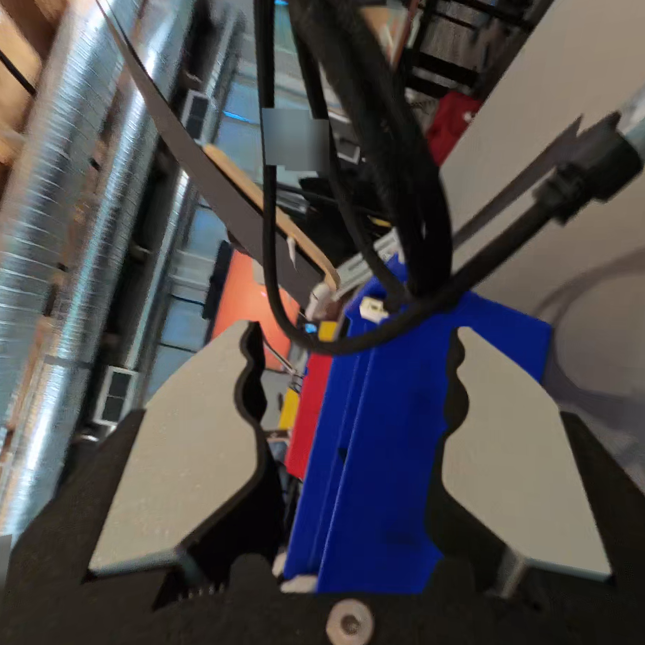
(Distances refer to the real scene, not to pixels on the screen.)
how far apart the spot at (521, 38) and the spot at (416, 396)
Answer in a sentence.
The vector from the spot at (521, 38) to the spot at (416, 396) has a length of 2.86 metres.
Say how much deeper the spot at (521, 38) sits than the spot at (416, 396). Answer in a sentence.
How much farther the spot at (521, 38) is than the spot at (416, 396) from the camera: 2.06 metres.
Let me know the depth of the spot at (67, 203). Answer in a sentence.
The distance between the lens and the spot at (67, 203) is 3.36 metres.
